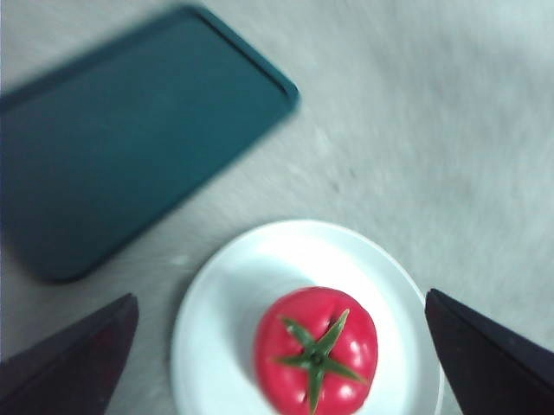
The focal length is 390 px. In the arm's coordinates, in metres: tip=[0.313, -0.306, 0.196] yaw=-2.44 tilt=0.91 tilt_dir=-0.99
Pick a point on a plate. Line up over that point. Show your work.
Plate: at (278, 258)
Where the gripper would land: (253, 372)
Error right in the image ≈ 0.018 m
Error up in the image ≈ 0.087 m
Image right, in the arm's axes = (cos(yaw), sin(yaw)) = (cos(-2.44), sin(-2.44)) = (-0.764, -0.645)
Image up, in the arm's axes = (-sin(yaw), cos(yaw)) = (0.645, -0.764)
Move = error right * image right + error up * image up = 0.018 * (-0.764, -0.645) + 0.087 * (0.645, -0.764) = (0.042, -0.078) m
Target = tip + move = (0.313, -0.306) + (0.042, -0.078) = (0.355, -0.384) m
Length of the move = sqrt(0.042^2 + (-0.078)^2) = 0.089 m
Lined up before the move (within 0.02 m)? 0.089 >= 0.02, so no
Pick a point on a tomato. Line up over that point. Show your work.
Tomato: at (316, 336)
Where the gripper would land: (253, 372)
Error right in the image ≈ 0.035 m
Error up in the image ≈ 0.016 m
Image right, in the arm's axes = (cos(yaw), sin(yaw)) = (cos(-2.44), sin(-2.44)) = (-0.764, -0.645)
Image up, in the arm's axes = (-sin(yaw), cos(yaw)) = (0.645, -0.764)
Move = error right * image right + error up * image up = 0.035 * (-0.764, -0.645) + 0.016 * (0.645, -0.764) = (-0.016, -0.035) m
Target = tip + move = (0.313, -0.306) + (-0.016, -0.035) = (0.297, -0.341) m
Length of the move = sqrt((-0.016)^2 + (-0.035)^2) = 0.038 m
Lined up before the move (within 0.02 m)? 0.038 >= 0.02, so no
